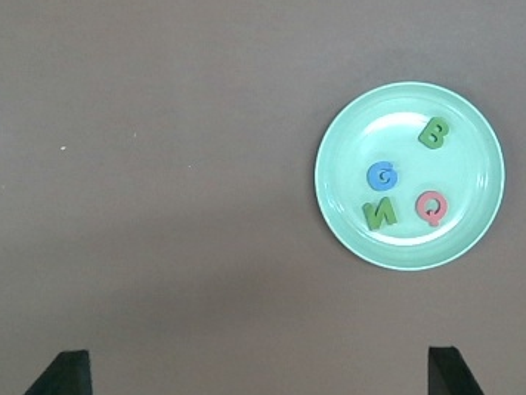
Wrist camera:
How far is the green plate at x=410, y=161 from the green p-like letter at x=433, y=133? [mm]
about 39 mm
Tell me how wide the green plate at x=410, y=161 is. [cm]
about 20 cm
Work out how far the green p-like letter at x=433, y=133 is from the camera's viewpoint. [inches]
about 24 in
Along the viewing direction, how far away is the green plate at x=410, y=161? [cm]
about 62 cm
